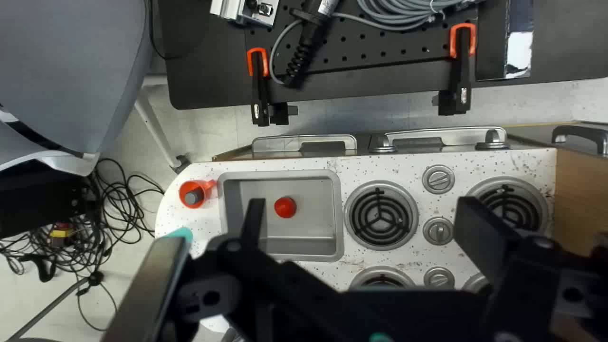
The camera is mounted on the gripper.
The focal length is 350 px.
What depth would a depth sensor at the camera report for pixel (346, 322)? It's about 0.07 m away.
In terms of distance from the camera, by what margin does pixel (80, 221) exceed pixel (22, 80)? Just about 0.66 m.
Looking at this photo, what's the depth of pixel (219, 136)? Looks like 1.30 m.
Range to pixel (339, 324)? Approximately 0.07 m.
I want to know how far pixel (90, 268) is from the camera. It's 1.54 m away.
